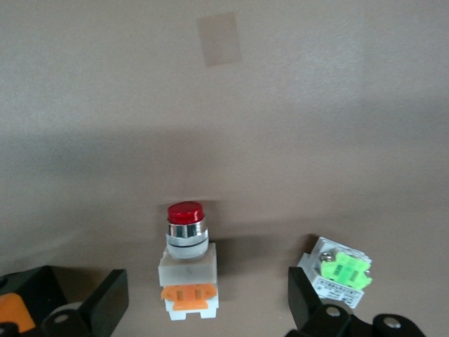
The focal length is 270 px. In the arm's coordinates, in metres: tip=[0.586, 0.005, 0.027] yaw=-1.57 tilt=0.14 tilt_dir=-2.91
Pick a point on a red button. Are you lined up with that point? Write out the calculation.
Red button: at (186, 212)
Going straight down, the gripper lands at: (210, 263)
Gap right in the picture ≈ -0.014 m
Gap up in the picture ≈ 0.034 m
Picture right, in the arm's axes = (cos(yaw), sin(yaw)) = (cos(-1.57), sin(-1.57)) = (0.001, -1.000)
Picture up, in the arm's axes = (-sin(yaw), cos(yaw)) = (1.000, 0.001)
Move = gap right × picture right + gap up × picture up = -0.014 × (0.001, -1.000) + 0.034 × (1.000, 0.001) = (0.034, 0.014) m
Target = tip + move = (0.586, 0.005) + (0.034, 0.014) = (0.620, 0.019) m
Length of the move = √(0.034² + 0.014²) = 0.037 m
Lined up (within 0.02 m)? 0.037 ≥ 0.02, so no
